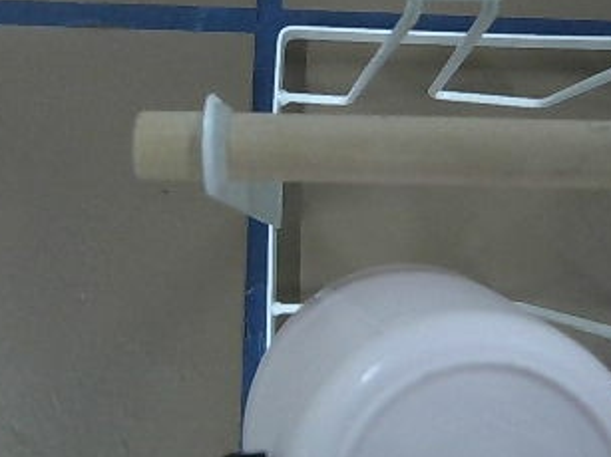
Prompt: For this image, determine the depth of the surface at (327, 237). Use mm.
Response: approx. 348 millimeters

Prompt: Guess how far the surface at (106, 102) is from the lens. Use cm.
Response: approx. 35.7 centimeters

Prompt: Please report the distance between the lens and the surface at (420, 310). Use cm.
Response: approx. 15.4 centimeters

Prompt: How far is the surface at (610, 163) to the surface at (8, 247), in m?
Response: approx. 0.250 meters

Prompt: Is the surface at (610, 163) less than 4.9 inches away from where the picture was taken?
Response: no

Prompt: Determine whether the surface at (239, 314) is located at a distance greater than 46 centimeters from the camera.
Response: no

